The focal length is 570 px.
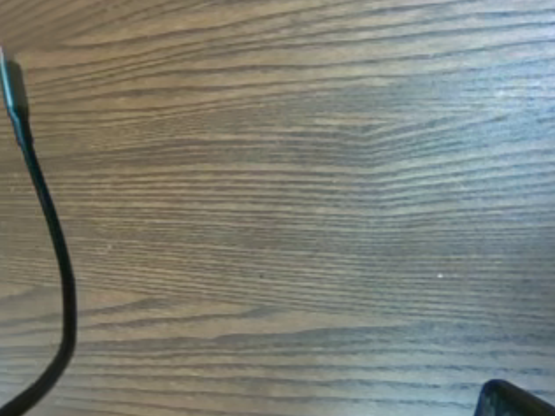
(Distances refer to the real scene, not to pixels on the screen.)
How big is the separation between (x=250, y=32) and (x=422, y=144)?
10.5 cm

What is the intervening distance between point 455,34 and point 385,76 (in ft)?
0.110

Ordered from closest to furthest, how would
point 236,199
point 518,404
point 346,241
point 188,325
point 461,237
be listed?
point 518,404
point 461,237
point 346,241
point 236,199
point 188,325

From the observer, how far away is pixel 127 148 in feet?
1.104

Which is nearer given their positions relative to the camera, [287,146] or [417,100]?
[417,100]

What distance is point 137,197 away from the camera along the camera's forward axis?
1.103ft

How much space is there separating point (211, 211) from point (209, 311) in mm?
57

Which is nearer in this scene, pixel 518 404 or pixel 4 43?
pixel 518 404

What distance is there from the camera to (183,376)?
0.333 meters

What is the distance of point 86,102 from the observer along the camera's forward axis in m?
0.347

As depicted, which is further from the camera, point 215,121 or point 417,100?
point 215,121

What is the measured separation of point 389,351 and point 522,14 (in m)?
0.157

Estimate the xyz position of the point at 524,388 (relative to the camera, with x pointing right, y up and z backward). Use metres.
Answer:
(0.102, -0.076, -0.255)

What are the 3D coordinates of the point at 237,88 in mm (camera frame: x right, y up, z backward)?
(-22, 63, -300)

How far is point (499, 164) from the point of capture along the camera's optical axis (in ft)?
0.824

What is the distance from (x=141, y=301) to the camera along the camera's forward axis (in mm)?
342

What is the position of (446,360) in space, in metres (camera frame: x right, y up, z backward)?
(0.074, -0.068, -0.268)

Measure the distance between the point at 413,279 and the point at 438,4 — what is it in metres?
0.122

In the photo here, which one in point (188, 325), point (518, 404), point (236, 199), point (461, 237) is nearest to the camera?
point (518, 404)

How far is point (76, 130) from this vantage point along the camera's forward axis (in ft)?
1.159

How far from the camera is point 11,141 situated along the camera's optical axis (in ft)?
1.252

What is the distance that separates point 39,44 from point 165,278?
180mm

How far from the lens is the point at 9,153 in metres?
0.384
